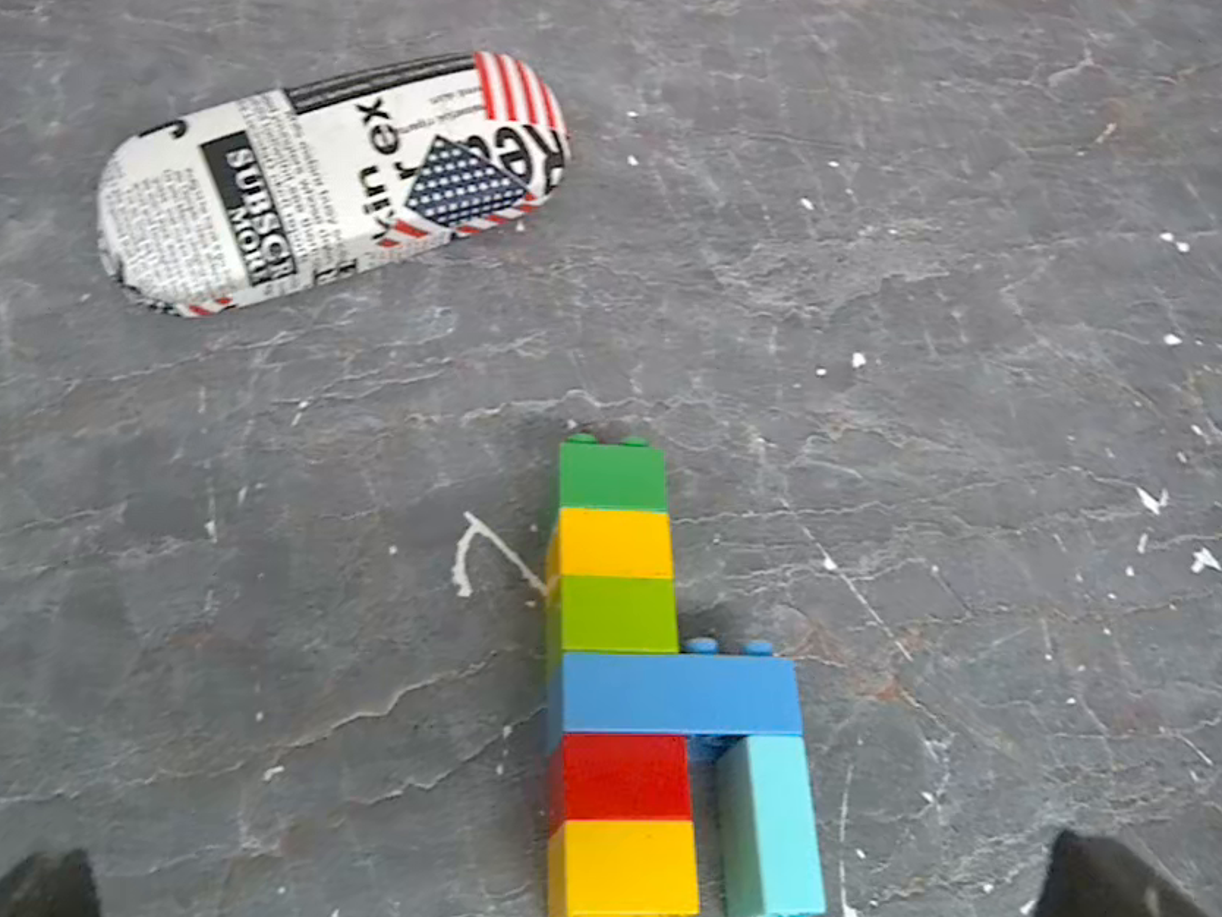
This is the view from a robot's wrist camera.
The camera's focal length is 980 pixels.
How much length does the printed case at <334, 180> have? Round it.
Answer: That's around 16 centimetres.
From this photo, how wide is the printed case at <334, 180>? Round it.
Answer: 6 centimetres wide.
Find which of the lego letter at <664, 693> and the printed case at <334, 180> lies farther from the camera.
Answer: Probably the printed case.
